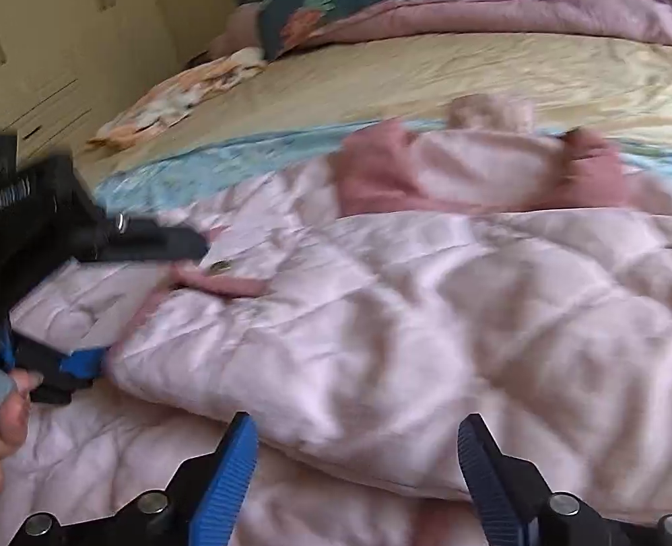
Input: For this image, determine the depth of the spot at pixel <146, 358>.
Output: 19.3 cm
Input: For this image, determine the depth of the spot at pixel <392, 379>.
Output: 15.5 cm
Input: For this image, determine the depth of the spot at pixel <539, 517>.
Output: 6.2 cm
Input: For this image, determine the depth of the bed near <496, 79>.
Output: 55.2 cm
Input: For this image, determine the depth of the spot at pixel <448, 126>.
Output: 36.3 cm
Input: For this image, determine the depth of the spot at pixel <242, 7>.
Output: 130.2 cm
